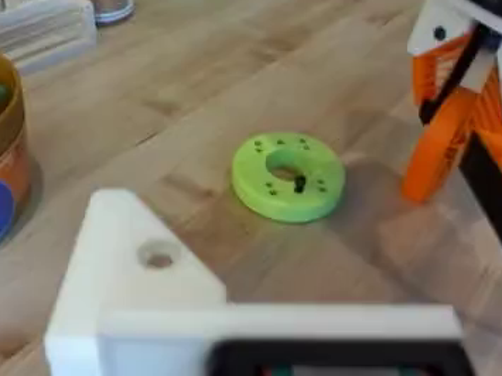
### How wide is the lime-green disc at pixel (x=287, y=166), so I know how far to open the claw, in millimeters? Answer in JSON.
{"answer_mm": 87}

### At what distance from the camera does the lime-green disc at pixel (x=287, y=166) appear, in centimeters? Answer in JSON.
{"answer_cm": 42.3}

